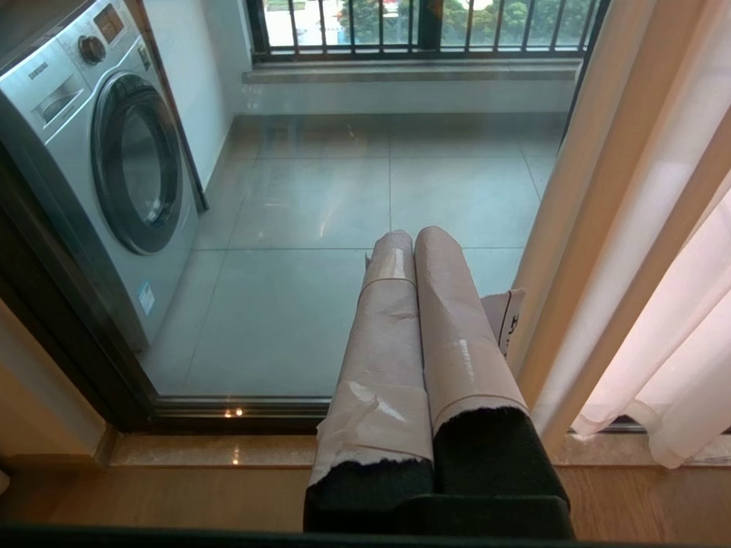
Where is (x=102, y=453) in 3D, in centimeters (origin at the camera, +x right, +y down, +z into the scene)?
(-62.0, 42.2, 115.1)

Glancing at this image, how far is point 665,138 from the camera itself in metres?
0.439

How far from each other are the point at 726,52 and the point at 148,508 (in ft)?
4.203

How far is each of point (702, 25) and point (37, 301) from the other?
98.6 centimetres

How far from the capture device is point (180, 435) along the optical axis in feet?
3.948

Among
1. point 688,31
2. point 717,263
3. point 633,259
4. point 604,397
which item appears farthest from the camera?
point 604,397

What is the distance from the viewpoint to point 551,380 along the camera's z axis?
70.1 cm

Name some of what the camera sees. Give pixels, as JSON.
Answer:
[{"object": "floor tiles", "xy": [311, 228]}]

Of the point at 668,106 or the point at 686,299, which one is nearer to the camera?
the point at 668,106

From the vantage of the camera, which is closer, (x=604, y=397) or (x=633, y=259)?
(x=633, y=259)

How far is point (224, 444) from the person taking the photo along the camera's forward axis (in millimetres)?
1191

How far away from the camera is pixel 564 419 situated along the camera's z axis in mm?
798

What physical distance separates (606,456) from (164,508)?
41.55 inches

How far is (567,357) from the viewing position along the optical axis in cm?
66.2

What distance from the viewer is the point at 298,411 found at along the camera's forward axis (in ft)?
3.937

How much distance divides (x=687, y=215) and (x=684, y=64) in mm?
182

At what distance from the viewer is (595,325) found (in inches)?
24.39

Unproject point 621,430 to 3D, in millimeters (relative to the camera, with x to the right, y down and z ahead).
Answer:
(662, 406, 1255)
